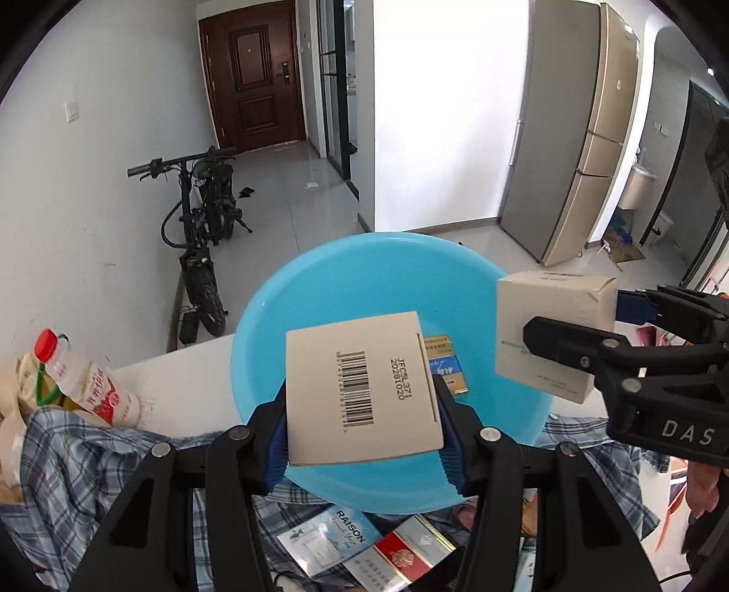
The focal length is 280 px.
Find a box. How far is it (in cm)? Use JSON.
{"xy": [360, 391], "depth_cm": 8.7}
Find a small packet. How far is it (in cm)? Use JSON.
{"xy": [335, 535], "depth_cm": 19.7}
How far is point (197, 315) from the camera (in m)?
1.315
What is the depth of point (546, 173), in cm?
123.2
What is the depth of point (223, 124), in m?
2.756
